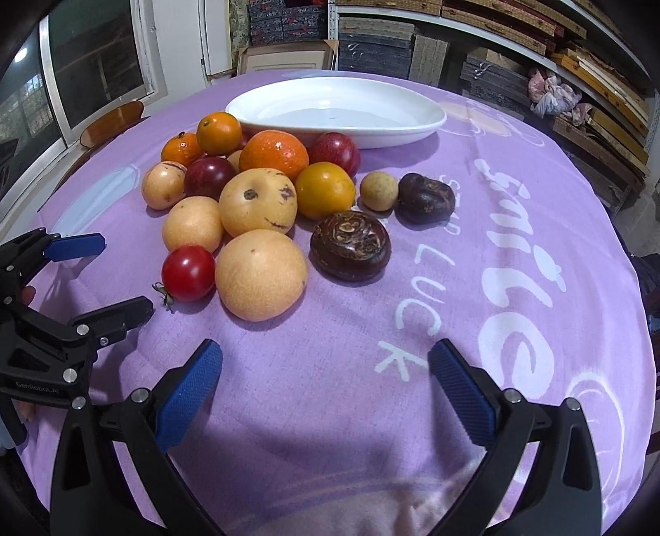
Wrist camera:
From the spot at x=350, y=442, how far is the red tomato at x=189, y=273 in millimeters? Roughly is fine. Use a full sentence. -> The vector from the spot at x=350, y=442 to the red tomato at x=189, y=273 has a length of 80mm.
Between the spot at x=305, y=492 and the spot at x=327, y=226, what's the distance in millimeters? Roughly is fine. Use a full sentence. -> Measured point to point, the spot at x=305, y=492 and the spot at x=327, y=226 are 94mm apart.
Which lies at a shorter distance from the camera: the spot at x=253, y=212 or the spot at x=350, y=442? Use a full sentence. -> In this photo, of the spot at x=253, y=212 and the spot at x=350, y=442, the one closer to the camera is the spot at x=350, y=442.
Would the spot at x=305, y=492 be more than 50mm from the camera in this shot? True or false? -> True.
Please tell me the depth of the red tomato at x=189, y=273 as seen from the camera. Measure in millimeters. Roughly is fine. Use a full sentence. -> The red tomato at x=189, y=273 has a depth from the camera of 101mm.
